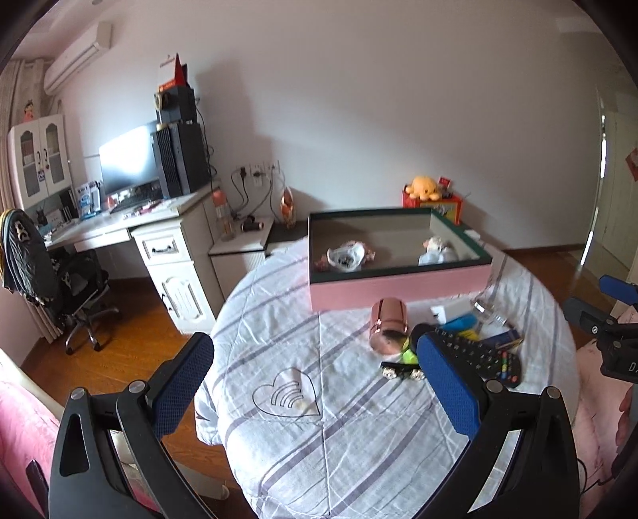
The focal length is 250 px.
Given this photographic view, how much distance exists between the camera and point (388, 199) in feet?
4.643

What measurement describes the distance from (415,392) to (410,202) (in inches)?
49.26

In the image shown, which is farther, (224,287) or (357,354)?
(224,287)

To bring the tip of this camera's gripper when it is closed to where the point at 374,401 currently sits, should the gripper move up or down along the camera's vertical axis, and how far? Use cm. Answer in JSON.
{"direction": "down", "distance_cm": 9.6}

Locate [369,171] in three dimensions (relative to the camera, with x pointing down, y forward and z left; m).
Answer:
(-0.532, 1.331, -0.323)

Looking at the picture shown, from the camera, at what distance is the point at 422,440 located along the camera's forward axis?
0.156m

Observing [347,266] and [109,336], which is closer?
[347,266]

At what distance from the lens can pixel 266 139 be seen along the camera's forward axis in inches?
48.49

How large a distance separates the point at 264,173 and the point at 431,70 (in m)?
1.219

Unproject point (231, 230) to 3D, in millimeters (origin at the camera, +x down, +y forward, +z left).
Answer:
(-167, 1226, 426)

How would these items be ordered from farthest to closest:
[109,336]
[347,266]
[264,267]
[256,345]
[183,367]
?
[109,336] > [264,267] > [347,266] > [256,345] > [183,367]

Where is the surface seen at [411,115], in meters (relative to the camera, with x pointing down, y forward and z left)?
(-0.853, 1.160, -0.569)

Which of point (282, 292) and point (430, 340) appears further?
point (282, 292)

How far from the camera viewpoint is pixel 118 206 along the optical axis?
120.7 cm

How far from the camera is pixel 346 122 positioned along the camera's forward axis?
1194mm

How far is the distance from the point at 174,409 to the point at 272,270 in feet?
1.177

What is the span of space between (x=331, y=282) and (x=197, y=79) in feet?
4.843

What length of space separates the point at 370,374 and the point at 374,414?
0.155ft

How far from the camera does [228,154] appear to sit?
1262 mm

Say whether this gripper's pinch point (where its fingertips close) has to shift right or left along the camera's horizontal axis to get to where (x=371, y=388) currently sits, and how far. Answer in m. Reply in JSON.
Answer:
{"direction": "right", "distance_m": 0.058}

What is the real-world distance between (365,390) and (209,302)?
1084 millimetres

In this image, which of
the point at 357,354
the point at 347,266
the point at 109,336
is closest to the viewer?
the point at 357,354

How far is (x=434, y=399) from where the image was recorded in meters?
0.191

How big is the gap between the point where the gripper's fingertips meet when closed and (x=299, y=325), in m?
0.180

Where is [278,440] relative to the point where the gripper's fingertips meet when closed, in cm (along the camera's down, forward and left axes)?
(12.1, 4.4, 3.1)

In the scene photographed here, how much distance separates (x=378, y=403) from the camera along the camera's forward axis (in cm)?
19.9

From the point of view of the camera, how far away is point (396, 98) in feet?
3.652
